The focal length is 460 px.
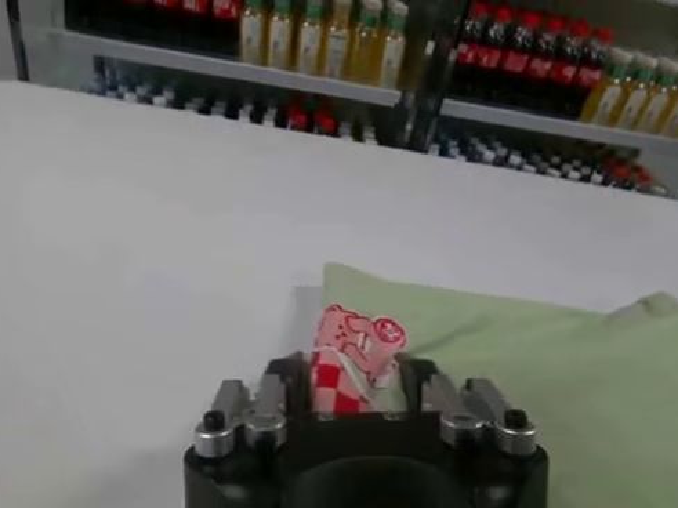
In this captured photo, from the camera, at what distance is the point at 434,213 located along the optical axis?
43.2 centimetres

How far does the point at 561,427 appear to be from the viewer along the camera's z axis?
234 mm

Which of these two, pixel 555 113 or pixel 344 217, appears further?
pixel 555 113

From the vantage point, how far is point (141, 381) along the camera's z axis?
8.22 inches

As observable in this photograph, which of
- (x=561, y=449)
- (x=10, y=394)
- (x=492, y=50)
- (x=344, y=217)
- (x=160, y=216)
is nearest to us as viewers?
(x=10, y=394)

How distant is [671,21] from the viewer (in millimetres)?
1493

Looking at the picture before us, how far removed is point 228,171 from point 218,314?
0.20m

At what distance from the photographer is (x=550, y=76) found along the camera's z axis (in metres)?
1.23

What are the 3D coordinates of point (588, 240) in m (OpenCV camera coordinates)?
(0.242, -0.013, 0.450)

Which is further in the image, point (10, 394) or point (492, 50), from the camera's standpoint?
point (492, 50)

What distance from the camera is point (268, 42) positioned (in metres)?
1.14

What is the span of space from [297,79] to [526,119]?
62.4 cm

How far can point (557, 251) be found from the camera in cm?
41.5

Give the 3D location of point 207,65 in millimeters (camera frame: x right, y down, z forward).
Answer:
(-327, -467, 1124)

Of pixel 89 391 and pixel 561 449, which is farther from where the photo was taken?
pixel 561 449

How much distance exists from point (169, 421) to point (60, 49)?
1.25 m

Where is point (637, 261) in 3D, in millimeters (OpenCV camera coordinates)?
(279, 7, 433)

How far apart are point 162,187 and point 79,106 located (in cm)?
20.2

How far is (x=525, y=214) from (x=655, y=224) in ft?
0.58

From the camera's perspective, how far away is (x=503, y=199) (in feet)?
1.62

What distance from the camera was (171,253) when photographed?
0.978 ft

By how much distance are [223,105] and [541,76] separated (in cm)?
88.5

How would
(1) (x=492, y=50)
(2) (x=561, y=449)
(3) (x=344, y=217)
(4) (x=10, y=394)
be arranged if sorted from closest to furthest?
(4) (x=10, y=394), (2) (x=561, y=449), (3) (x=344, y=217), (1) (x=492, y=50)
